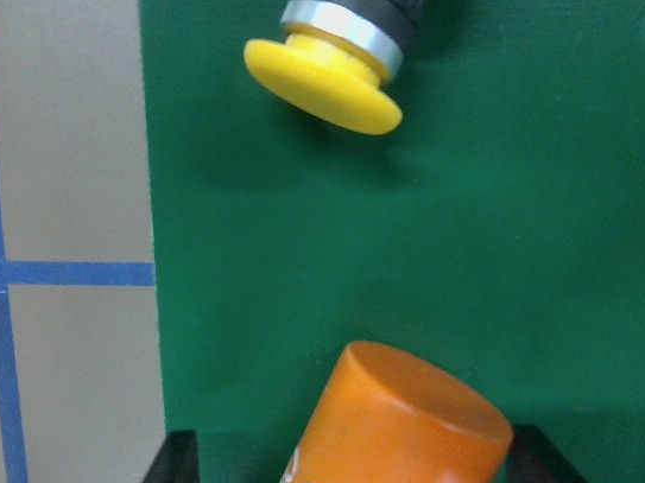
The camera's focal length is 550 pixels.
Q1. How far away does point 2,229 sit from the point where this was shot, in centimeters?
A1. about 22.8 cm

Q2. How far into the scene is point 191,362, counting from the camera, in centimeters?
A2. about 16.2 cm

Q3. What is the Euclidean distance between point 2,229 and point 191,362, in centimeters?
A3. about 12.3 cm

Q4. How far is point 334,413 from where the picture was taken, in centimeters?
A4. about 13.5 cm

